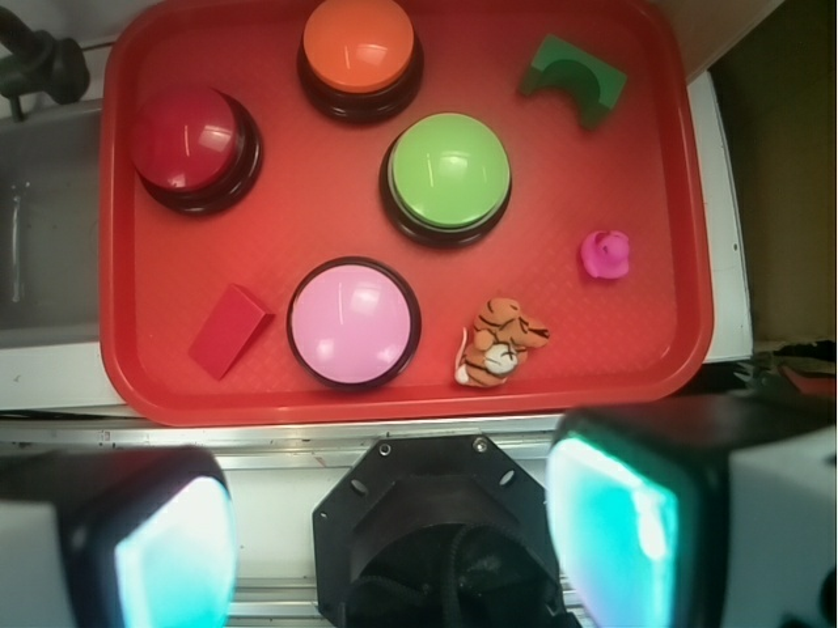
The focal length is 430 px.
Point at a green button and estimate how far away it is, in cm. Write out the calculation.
Location: (448, 175)
Edge pixels: (449, 113), (449, 228)
Size in pixels = 228 − 113 = 115 px
Real size ≈ 7.8 cm
Distance from the camera = focal length × real size ÷ size in pixels = 430 × 7.8 ÷ 115 = 29.2 cm
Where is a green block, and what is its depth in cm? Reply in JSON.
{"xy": [575, 77], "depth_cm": 30.8}
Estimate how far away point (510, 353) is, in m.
0.29
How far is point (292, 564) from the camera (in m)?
0.31
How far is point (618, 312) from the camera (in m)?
0.31
